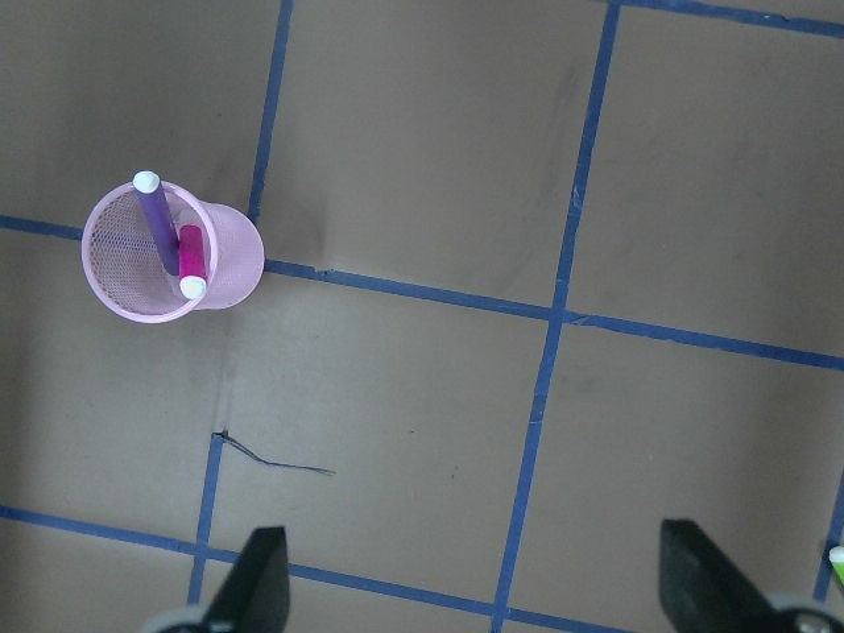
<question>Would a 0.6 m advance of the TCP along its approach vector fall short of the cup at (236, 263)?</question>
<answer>no</answer>
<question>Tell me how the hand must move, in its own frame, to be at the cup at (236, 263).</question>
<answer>left by 14.3 cm, then up by 6.5 cm, then forward by 27.3 cm</answer>
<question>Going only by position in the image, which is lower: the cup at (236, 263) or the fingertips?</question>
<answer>the fingertips</answer>
